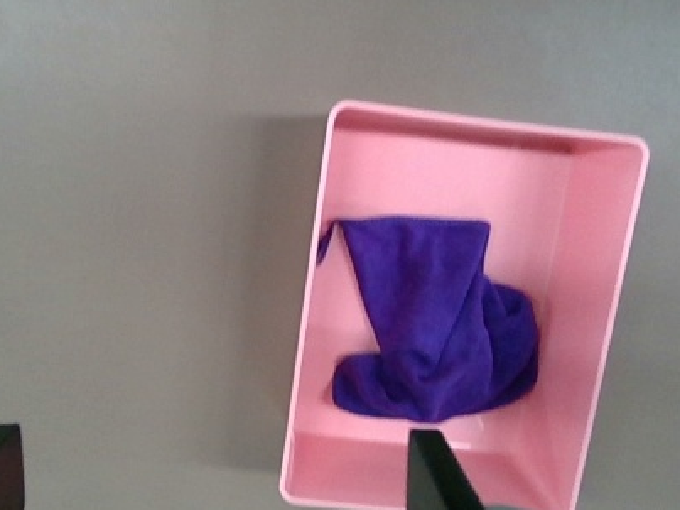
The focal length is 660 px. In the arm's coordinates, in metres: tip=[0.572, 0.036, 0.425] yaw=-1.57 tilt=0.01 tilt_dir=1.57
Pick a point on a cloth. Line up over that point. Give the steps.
Cloth: pixel (458, 333)
Where the gripper would land: (253, 216)
Gap right in the image ~ 0.178 m
Gap up in the image ~ -0.100 m
Image right, in the arm's axes = (cos(yaw), sin(yaw)) = (cos(-1.57), sin(-1.57)) = (0.001, -1.000)
Image up, in the arm's axes = (-sin(yaw), cos(yaw)) = (1.000, 0.001)
Move = gap right * image right + gap up * image up = 0.178 * (0.001, -1.000) + (-0.100) * (1.000, 0.001) = (-0.100, -0.178) m
Target = tip + move = (0.572, 0.036) + (-0.100, -0.178) = (0.472, -0.142) m
Length of the move = sqrt((-0.100)**2 + (-0.178)**2) = 0.204 m
Lined up already (within 0.02 m)? 0.204 >= 0.02, so no
